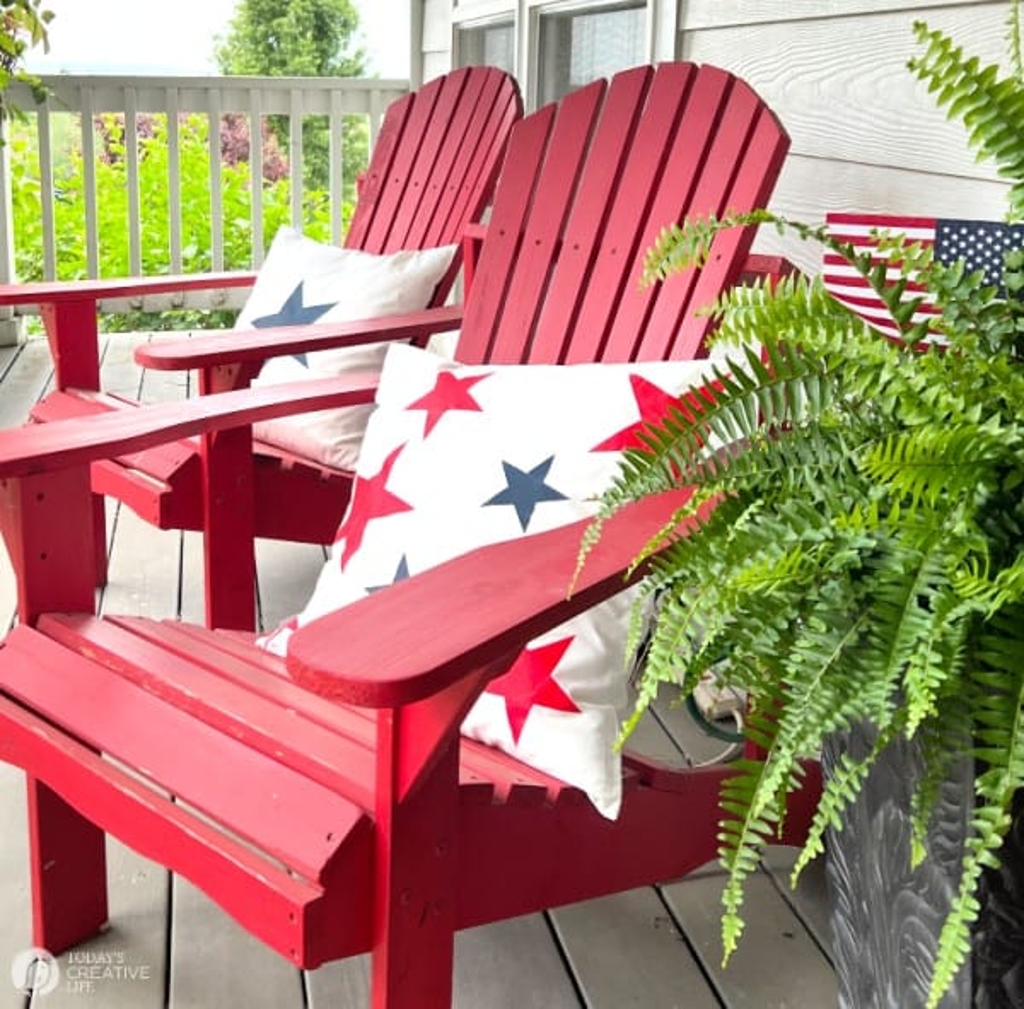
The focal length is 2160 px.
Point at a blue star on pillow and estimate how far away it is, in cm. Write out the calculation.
Pixel: (526, 490)
Edge pixels: (485, 506), (553, 461)
Apparent size = sqrt((553 - 485)**2 + (506 - 461)**2) = 82 px
Actual size ~ 8.5 cm
Depth = focal length * actual size / apparent size = 2160 * 8.5 / 82 = 223.9 cm
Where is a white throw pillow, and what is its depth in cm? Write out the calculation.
Pixel: (490, 495)
Edge pixels: (470, 369), (603, 813)
Apparent size = sqrt((603 - 470)**2 + (813 - 369)**2) = 463 px
Actual size ~ 49.2 cm
Depth = focal length * actual size / apparent size = 2160 * 49.2 / 463 = 229.5 cm
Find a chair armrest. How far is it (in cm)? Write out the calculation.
Pixel: (470, 612)
Edge pixels: (299, 680), (688, 499)
Apparent size = sqrt((688 - 299)**2 + (680 - 499)**2) = 429 px
Actual size ~ 36.6 cm
Depth = focal length * actual size / apparent size = 2160 * 36.6 / 429 = 184.3 cm
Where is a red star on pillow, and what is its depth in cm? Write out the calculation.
Pixel: (369, 506)
Edge pixels: (342, 567), (403, 446)
Apparent size = sqrt((403 - 342)**2 + (567 - 446)**2) = 136 px
Actual size ~ 14.9 cm
Depth = focal length * actual size / apparent size = 2160 * 14.9 / 136 = 236.6 cm
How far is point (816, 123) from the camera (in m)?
2.832
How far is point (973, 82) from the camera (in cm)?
167.0
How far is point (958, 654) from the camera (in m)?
1.641
